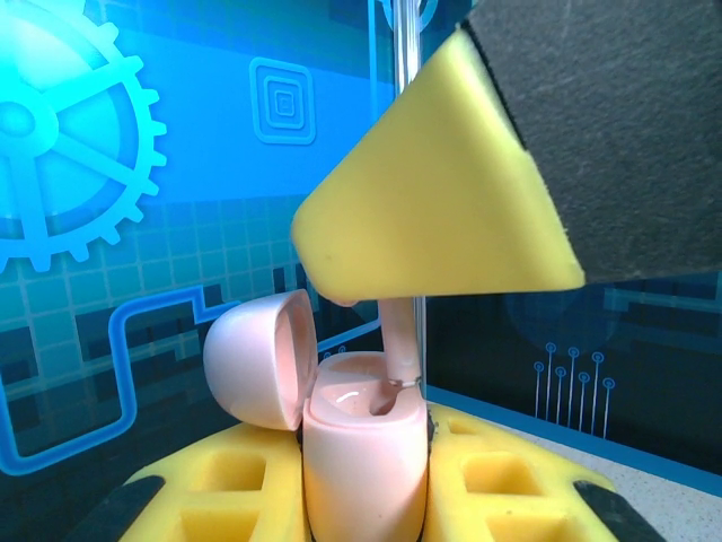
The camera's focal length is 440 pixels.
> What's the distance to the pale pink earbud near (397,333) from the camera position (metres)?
0.078 meters.
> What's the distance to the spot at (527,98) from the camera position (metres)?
0.050 meters.
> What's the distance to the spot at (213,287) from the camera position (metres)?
0.584 meters.
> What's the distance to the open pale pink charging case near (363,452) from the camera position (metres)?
0.065 meters.
